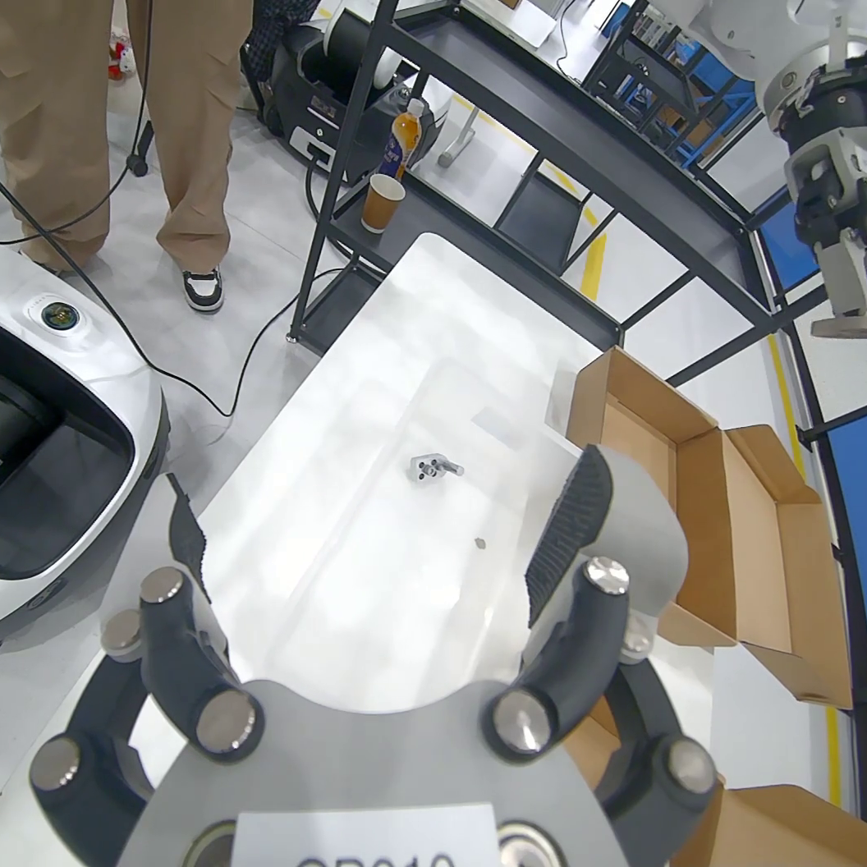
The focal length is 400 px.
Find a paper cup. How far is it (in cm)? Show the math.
Position in the image: (384, 197)
Edge pixels: (377, 233), (389, 175)
Apparent size = √((389 − 377)² + (233 − 175)²) = 59 px
Physical size ≈ 10.9 cm
Distance from the camera = focal length × physical size ÷ apparent size = 400 × 10.9 ÷ 59 = 73.9 cm
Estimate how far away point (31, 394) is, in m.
0.610
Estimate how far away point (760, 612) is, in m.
0.462
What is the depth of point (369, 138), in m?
1.167
